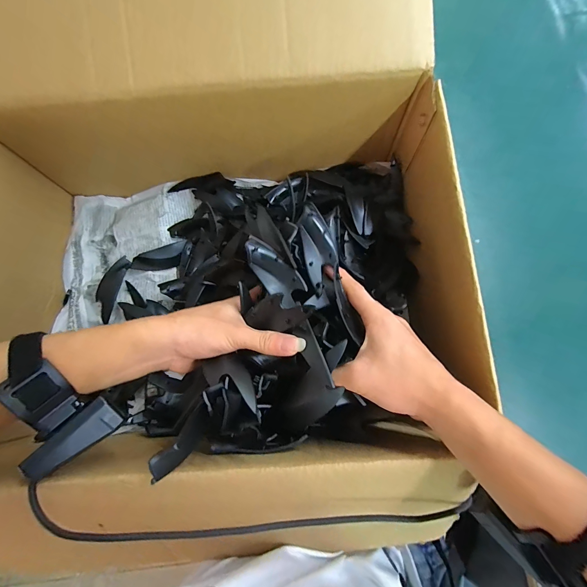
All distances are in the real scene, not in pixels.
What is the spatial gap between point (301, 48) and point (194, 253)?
27.6 centimetres

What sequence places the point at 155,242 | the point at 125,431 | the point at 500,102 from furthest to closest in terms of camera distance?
the point at 500,102 → the point at 155,242 → the point at 125,431

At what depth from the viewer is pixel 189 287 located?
410mm

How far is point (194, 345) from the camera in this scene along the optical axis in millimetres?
265

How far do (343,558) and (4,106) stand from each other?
1.937 ft

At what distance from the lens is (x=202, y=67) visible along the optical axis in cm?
31.3

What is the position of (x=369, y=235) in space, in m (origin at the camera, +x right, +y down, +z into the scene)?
(0.097, -0.073, 0.391)

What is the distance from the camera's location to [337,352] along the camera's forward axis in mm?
253

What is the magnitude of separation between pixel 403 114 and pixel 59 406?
0.457m

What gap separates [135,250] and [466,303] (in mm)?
446

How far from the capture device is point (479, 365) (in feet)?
0.851

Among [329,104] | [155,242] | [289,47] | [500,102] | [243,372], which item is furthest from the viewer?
[500,102]

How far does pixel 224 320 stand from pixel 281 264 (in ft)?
0.249

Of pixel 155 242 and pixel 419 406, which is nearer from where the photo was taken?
pixel 419 406

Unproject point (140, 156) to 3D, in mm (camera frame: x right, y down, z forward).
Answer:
(-206, -185, 419)

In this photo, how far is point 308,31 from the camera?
1.017 ft

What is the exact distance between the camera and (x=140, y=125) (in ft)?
1.178

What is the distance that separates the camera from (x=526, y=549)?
0.616 ft

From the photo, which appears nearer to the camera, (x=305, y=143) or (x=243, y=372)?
(x=243, y=372)

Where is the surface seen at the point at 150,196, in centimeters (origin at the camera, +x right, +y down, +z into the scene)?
(-22.0, -14.8, 47.6)

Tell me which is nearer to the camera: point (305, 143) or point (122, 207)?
point (305, 143)

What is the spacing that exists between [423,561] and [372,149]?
0.525 metres

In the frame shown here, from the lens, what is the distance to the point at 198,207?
0.484m
